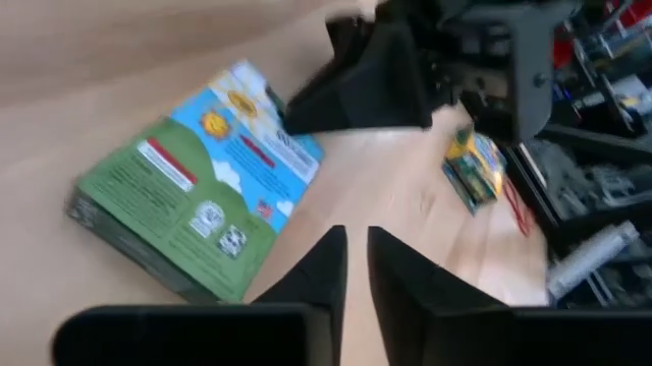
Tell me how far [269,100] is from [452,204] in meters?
0.245

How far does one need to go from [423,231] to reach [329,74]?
167 millimetres

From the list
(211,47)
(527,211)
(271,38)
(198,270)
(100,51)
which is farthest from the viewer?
(527,211)

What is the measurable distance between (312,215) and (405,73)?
101 millimetres

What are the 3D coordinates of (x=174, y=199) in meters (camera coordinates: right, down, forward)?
(-0.060, 0.005, 0.128)

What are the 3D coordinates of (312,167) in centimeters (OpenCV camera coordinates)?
(-0.9, -1.0, 18.4)

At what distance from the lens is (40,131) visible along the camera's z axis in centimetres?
13.0

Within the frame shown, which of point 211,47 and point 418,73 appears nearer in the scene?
point 418,73

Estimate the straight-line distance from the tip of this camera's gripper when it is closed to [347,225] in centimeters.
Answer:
12.1

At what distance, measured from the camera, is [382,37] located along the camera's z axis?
6.58 inches

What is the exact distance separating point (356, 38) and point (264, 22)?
3.44 inches

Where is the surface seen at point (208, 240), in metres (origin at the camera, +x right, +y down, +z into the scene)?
(-0.048, 0.022, 0.131)

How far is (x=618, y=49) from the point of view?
9.896 feet

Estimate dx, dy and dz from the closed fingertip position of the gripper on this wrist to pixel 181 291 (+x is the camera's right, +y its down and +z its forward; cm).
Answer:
(-7.1, 2.5, 2.6)

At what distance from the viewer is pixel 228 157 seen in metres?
0.150

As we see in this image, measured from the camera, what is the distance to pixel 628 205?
46.6cm

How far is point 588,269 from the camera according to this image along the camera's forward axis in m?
0.461

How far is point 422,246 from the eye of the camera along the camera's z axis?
28.2 centimetres

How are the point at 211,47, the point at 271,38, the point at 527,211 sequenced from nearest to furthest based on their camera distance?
the point at 211,47 → the point at 271,38 → the point at 527,211

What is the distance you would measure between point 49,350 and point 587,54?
4162mm

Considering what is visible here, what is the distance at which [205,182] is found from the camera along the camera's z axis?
0.455 ft

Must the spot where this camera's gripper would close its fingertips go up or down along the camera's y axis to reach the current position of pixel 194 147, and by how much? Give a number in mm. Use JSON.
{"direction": "up", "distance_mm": 35}

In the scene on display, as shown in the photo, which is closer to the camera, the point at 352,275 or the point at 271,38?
the point at 352,275

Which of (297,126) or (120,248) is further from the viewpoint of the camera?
(297,126)

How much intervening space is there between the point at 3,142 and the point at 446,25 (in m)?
0.190

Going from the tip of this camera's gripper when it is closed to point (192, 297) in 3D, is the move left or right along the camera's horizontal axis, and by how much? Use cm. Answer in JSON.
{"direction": "left", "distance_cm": 6.7}

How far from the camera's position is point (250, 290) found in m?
0.165
